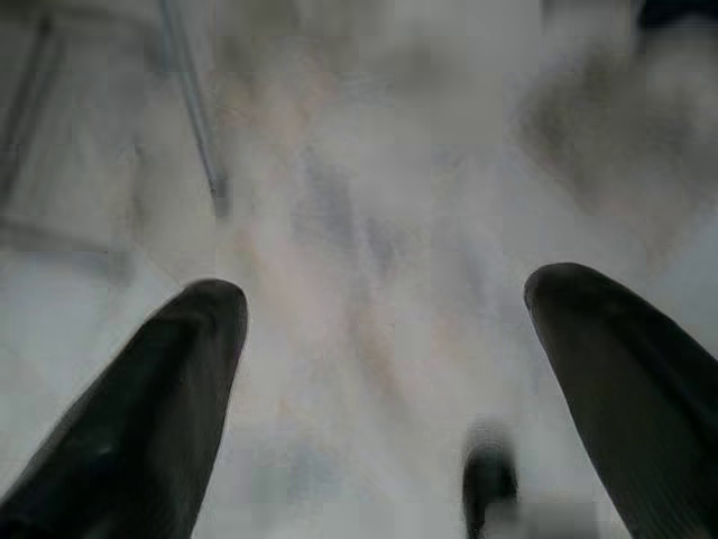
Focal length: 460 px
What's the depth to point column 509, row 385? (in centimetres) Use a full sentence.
In camera coordinates, point column 509, row 385 has a depth of 63.0 cm.
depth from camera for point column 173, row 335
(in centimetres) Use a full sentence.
Seen from the camera, point column 173, row 335 lies at a depth of 7.0 cm.
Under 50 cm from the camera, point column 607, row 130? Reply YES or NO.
NO
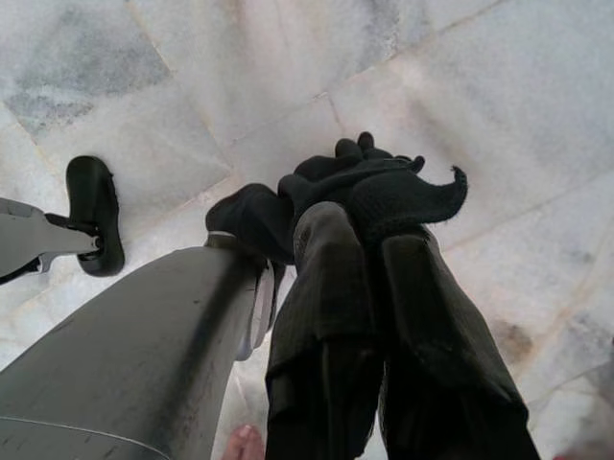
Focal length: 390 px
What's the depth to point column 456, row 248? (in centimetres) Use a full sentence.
In camera coordinates, point column 456, row 248 has a depth of 64.9 cm.
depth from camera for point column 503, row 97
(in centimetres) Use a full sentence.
Seen from the camera, point column 503, row 97 lies at a depth of 60.5 cm.
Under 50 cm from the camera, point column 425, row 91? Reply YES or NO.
NO
